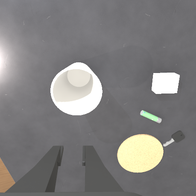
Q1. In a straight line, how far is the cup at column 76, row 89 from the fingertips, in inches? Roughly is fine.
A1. 7 in.

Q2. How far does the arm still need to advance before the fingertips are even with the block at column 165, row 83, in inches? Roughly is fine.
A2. 7 in.

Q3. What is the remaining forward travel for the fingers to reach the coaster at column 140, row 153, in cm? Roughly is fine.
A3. 19 cm.

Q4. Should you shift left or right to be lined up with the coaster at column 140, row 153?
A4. Right.

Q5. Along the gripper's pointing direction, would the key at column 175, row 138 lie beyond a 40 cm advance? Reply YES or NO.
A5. NO.

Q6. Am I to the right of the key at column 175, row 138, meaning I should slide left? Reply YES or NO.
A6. NO.

